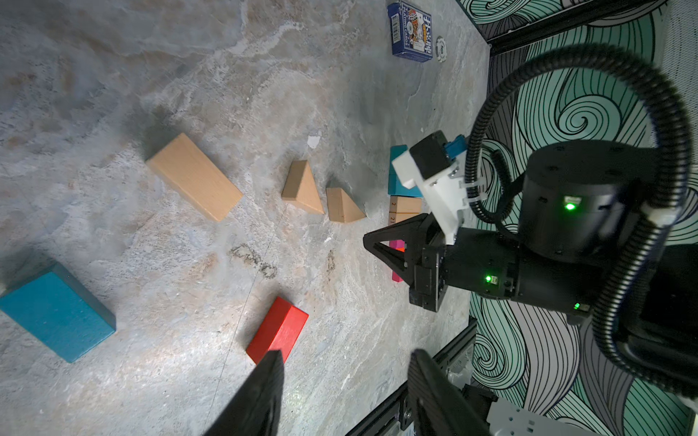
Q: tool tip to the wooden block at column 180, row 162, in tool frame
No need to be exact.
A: 12 cm to the left; 5 cm up; 11 cm forward
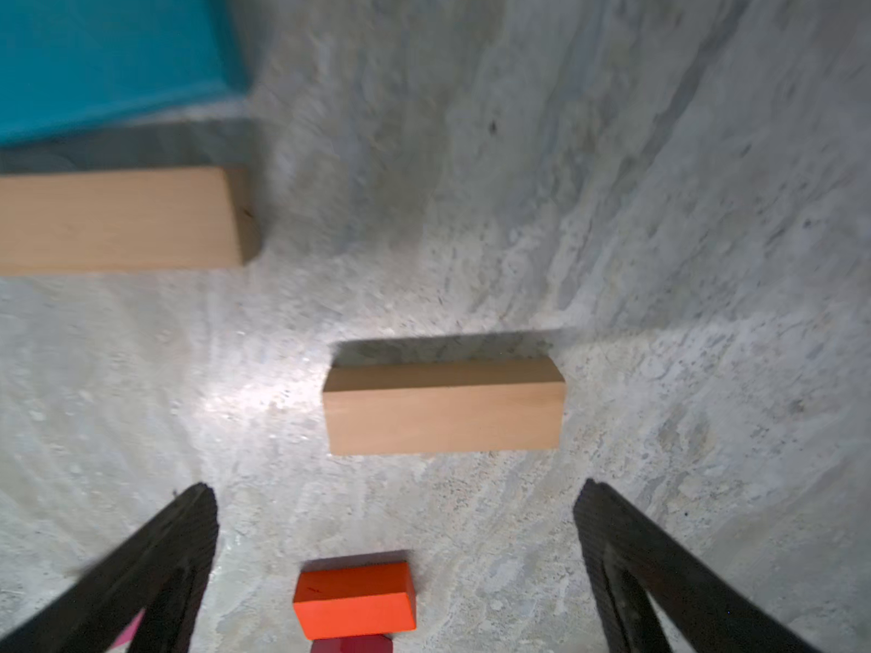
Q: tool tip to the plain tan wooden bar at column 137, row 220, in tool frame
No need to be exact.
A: 7 cm to the left; 7 cm up; 3 cm forward
